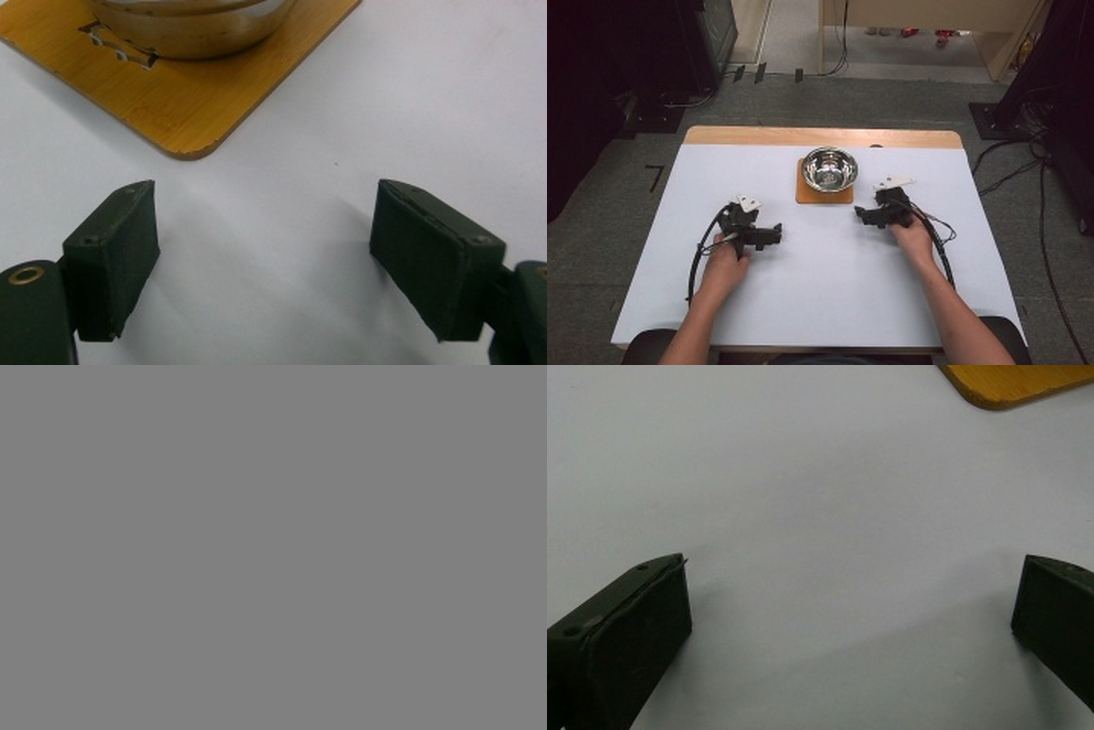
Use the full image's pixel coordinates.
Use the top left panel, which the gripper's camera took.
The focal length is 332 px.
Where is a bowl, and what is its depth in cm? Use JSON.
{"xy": [190, 26], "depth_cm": 12.0}
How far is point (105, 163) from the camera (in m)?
0.121
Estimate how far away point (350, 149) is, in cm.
12.3
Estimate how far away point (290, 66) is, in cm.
14.1
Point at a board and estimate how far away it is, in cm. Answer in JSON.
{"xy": [182, 97], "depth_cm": 13.2}
